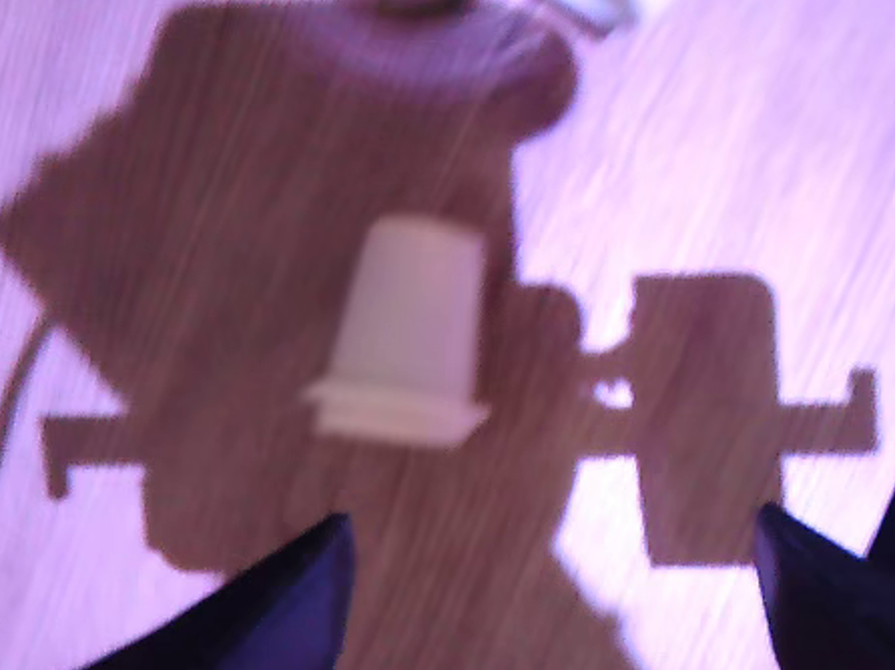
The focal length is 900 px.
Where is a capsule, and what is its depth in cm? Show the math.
Location: (402, 336)
Edges: (391, 443), (417, 218)
Apparent span = √((417 − 391)² + (443 − 218)²) = 226 px
Physical span ≈ 5.2 cm
Distance = focal length × physical span / apparent span = 900 × 5.2 / 226 = 20.7 cm
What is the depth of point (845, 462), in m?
0.203
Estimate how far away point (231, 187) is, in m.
0.206
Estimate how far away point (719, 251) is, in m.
0.202
